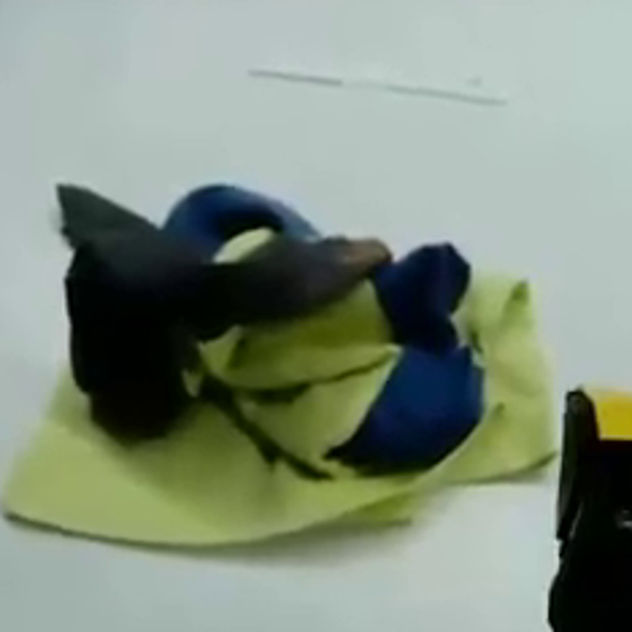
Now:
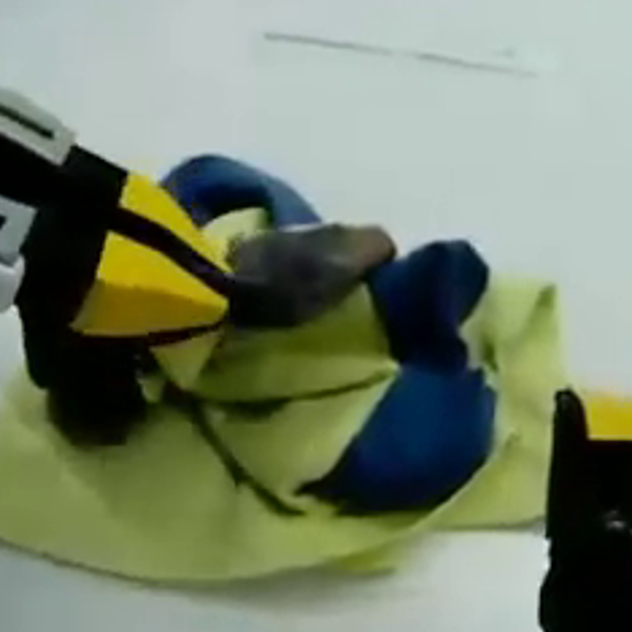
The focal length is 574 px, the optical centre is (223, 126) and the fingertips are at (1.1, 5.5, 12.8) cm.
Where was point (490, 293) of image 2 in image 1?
[472, 287]
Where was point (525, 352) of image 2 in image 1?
[505, 336]
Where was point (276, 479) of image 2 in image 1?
[307, 448]
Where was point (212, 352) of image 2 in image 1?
[235, 349]
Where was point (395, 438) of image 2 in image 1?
[402, 407]
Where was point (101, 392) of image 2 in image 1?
[140, 392]
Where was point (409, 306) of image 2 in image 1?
[405, 300]
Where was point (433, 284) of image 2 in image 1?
[425, 281]
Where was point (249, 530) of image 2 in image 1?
[285, 496]
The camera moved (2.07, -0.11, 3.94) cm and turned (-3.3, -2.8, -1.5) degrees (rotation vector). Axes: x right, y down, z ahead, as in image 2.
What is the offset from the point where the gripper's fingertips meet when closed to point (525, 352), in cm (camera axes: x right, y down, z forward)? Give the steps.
Match in image 1: (505, 336)
Lens distortion: large, but it mostly cancels out here
Without the rotation = (505, 336) rotated by (3.3, 2.8, 1.5) degrees = (529, 312)
Disparity in y = 312 − 352 = -40 px
Pixels from centre = 312 − 126 = 186 px
Depth = (focal length × move down − pixels from centre × move ahead) ÷ disparity = (574 × (-0.11) − 186 × 3.94) ÷ (-40) = (-63.14 − 732.84) ÷ (-40) = -795.98 ÷ (-40) = 19.9 cm
Right of the camera ≈ 12.4 cm
Down from the camera ≈ 9.3 cm
Offset = (right, down, depth) − fingertips = (12.4, 9.3, 19.9) − (1.1, 5.5, 12.8) = (11.3, 3.8, 7.1) cm
If I closed now, would that point be between the fingertips? no
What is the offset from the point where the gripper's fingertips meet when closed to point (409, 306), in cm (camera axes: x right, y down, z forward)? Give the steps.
Match in image 1: (405, 300)
Lens distortion: large, but it mostly cancels out here
Without the rotation = (405, 300) rotated by (3.3, 2.8, 1.5) degrees = (429, 272)
Disparity in y = 272 − 306 = -34 px
Pixels from centre = 272 − 126 = 146 px
Depth = (focal length × move down − pixels from centre × move ahead) ÷ disparity = (574 × (-0.11) − 146 × 3.94) ÷ (-34) = (-63.14 − 575.24) ÷ (-34) = -638.38 ÷ (-34) = 18.8 cm
Right of the camera ≈ 6.6 cm
Down from the camera ≈ 6.3 cm
Offset = (right, down, depth) − fingertips = (6.6, 6.3, 18.8) − (1.1, 5.5, 12.8) = (5.5, 0.8, 6.0) cm
If I closed now, would that point be between the fingertips? no
